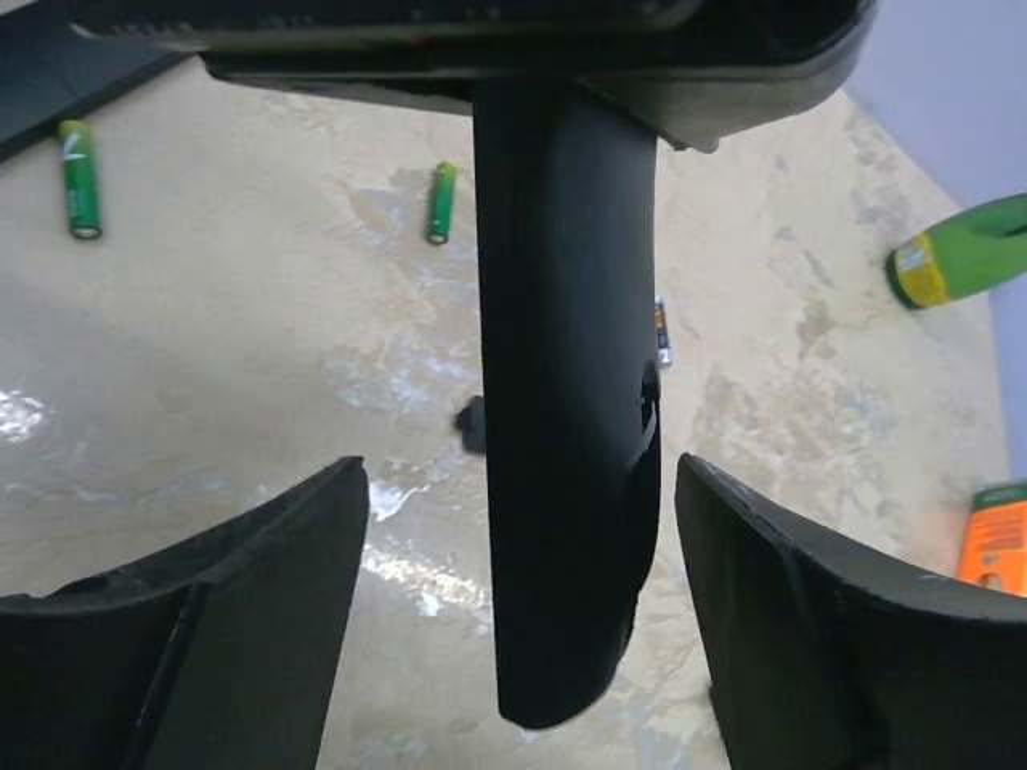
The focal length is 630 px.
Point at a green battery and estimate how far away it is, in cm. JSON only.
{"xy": [73, 132], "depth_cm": 22.5}
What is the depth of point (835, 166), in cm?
56.6
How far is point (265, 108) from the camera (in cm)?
27.9
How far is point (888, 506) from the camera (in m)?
0.46
